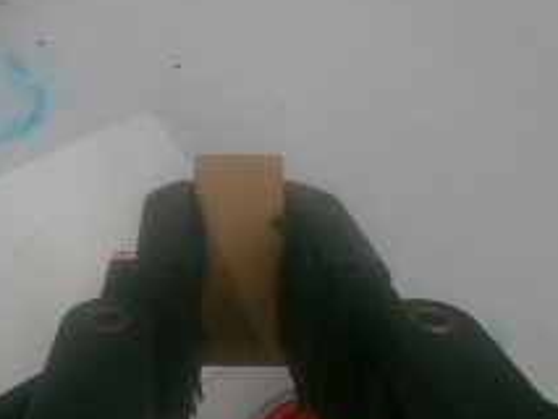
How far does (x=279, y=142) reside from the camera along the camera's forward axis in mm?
229

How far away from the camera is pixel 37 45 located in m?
0.224

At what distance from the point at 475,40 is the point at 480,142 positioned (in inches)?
2.35

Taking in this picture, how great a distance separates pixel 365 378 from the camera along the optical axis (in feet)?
0.260

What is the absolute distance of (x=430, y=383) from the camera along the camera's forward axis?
0.064m

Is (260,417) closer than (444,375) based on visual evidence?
No

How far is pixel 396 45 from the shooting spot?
27.0 centimetres

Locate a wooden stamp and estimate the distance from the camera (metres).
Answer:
(239, 255), 0.095 metres

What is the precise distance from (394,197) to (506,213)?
4.6 cm

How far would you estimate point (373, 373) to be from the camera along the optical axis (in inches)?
3.02

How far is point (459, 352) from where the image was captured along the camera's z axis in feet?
0.228

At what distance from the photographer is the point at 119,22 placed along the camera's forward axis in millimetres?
240

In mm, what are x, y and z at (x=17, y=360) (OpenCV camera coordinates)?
(-81, 47, 165)

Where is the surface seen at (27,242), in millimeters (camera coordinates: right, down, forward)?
(-86, 11, 184)

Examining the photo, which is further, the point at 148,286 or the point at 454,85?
the point at 454,85

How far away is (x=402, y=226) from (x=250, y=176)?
0.137 meters
